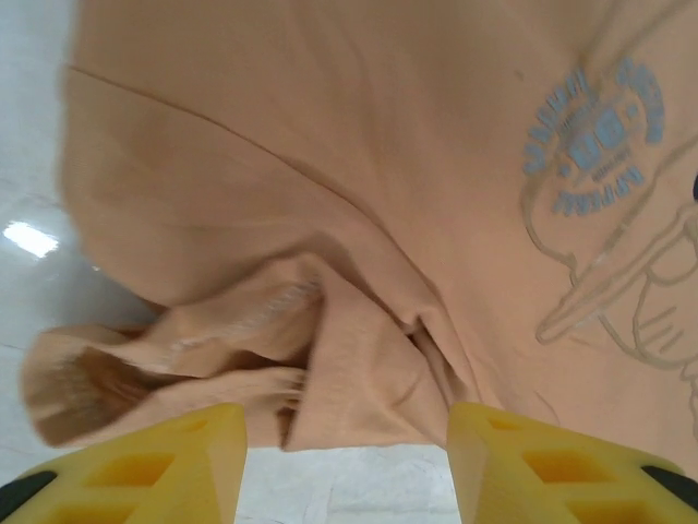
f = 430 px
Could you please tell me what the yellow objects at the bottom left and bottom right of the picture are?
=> They are the fingers of a gripper.
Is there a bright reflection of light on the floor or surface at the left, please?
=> Yes, there is a bright white reflection on the shiny surface at the left.
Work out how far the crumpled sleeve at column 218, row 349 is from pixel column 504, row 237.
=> Close to 9.8 cm.
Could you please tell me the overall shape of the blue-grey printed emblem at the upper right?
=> Roughly circular.
